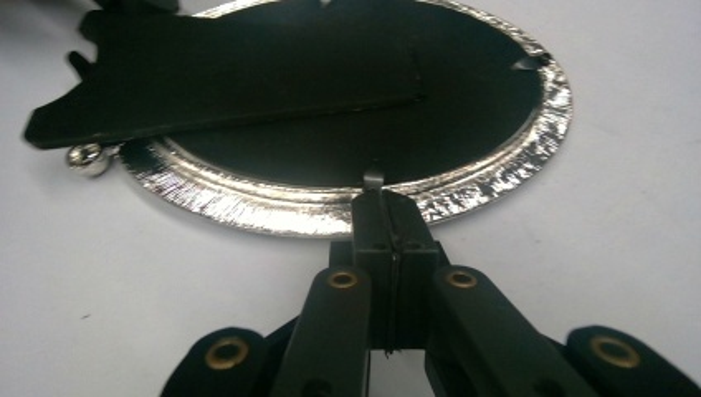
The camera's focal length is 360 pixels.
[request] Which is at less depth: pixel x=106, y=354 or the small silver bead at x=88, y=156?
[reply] pixel x=106, y=354
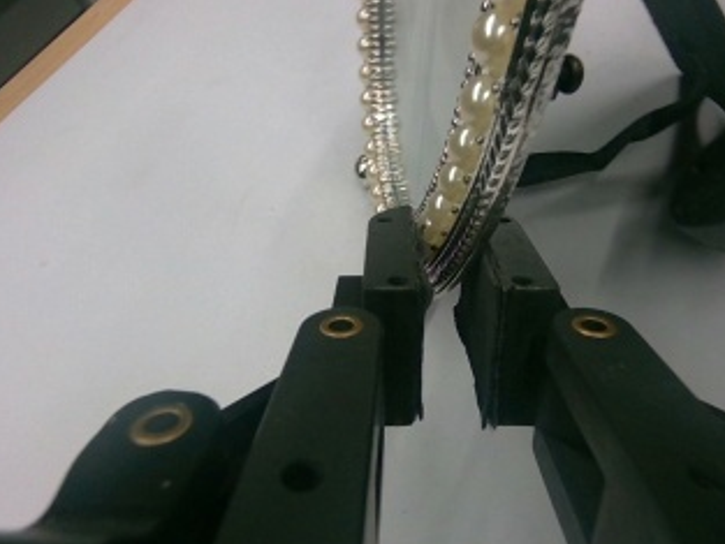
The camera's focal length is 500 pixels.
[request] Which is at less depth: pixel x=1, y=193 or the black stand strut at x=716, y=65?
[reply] black stand strut at x=716, y=65
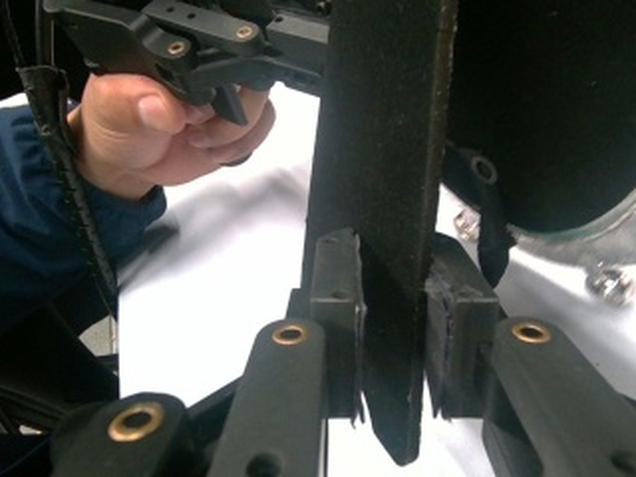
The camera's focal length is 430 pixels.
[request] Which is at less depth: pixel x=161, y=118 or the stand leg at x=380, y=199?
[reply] stand leg at x=380, y=199
